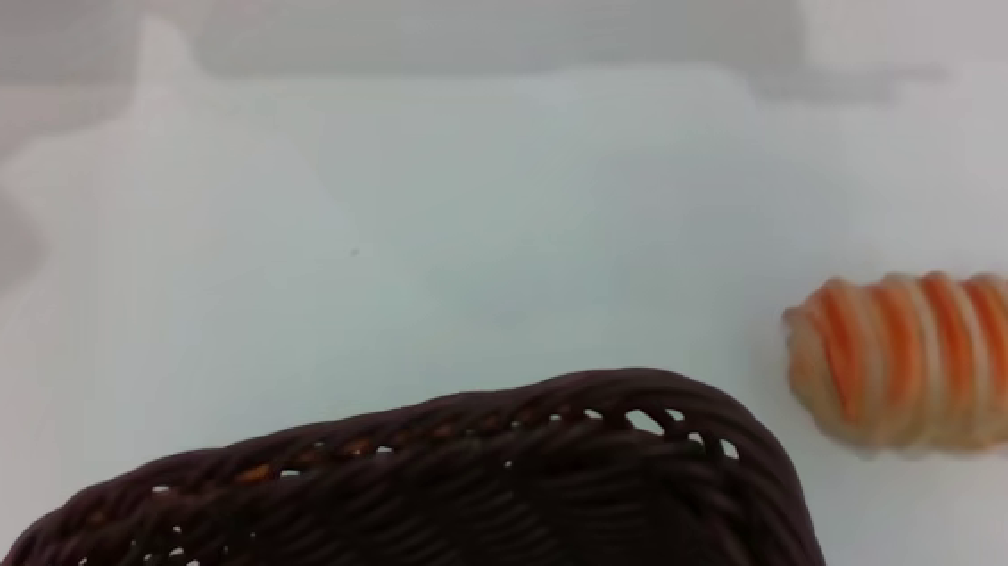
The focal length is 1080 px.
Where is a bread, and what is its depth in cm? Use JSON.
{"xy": [944, 357], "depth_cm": 36.6}
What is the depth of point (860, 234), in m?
0.439
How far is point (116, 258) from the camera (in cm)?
40.1
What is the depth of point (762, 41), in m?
0.484
